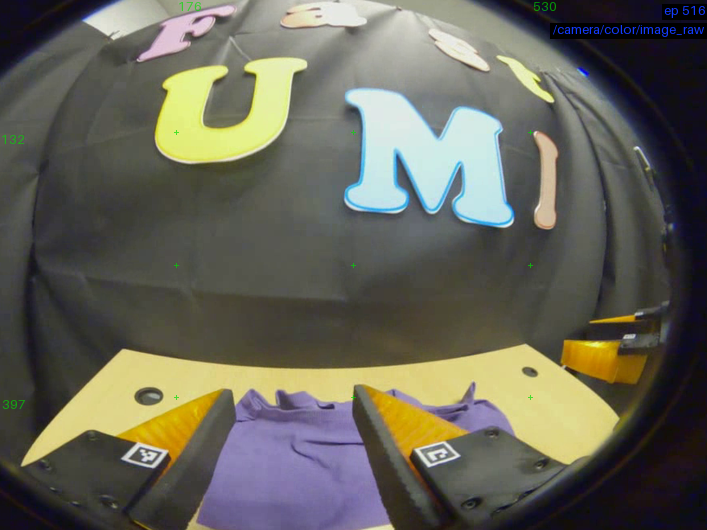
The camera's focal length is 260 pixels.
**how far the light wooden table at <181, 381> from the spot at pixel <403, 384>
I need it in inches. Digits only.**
18.6

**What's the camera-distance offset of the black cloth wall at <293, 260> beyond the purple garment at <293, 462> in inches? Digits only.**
9.1

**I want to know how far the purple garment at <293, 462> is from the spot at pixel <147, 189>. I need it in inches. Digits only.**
25.9

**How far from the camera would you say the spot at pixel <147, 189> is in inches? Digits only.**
16.2

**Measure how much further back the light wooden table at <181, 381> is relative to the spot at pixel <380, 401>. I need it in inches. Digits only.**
10.3

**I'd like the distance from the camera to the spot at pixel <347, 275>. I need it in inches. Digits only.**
19.6

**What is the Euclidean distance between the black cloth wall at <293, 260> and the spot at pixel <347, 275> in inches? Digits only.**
4.2

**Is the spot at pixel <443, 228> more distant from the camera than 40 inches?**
No.

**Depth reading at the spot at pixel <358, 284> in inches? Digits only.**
20.0

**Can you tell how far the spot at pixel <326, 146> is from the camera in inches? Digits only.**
18.0

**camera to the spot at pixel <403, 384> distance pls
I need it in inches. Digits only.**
19.9

